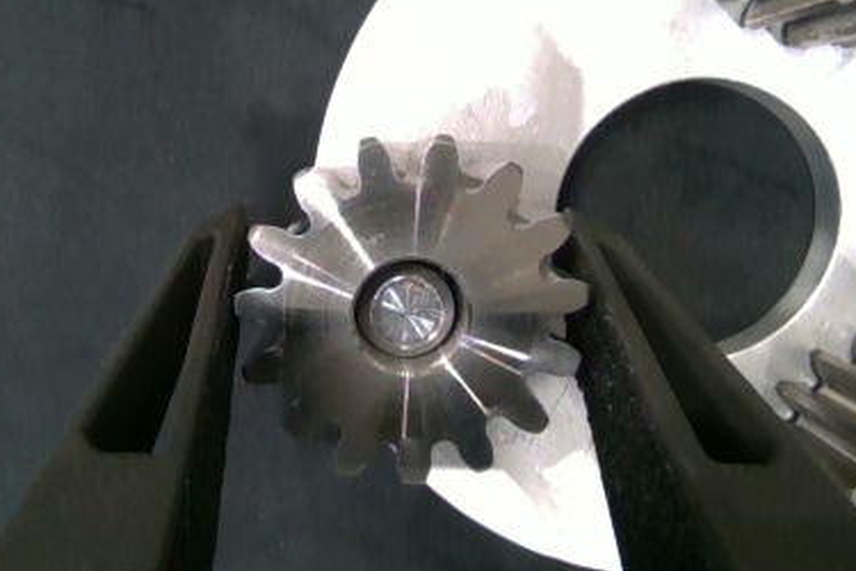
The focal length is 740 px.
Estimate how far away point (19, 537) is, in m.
0.07
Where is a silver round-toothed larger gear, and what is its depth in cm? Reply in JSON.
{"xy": [414, 311], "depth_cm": 10.7}
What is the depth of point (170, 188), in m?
0.14
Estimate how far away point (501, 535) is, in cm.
15.2
